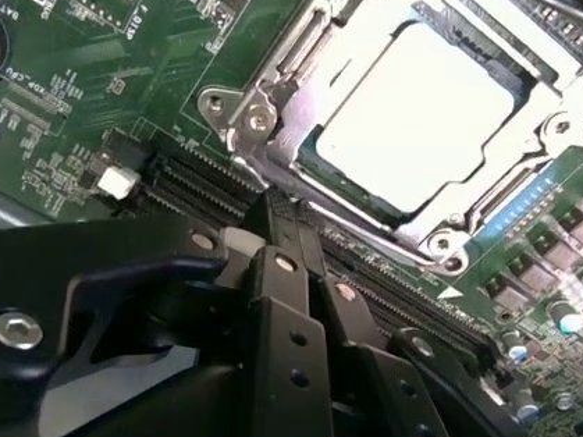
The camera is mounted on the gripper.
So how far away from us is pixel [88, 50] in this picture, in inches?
5.9 inches.
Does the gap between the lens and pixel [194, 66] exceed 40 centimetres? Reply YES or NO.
NO.
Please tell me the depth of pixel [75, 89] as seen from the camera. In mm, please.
154 millimetres.
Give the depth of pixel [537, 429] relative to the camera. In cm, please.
22.9 centimetres.
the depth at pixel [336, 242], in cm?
18.1 centimetres.
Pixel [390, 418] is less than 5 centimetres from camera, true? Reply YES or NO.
NO.
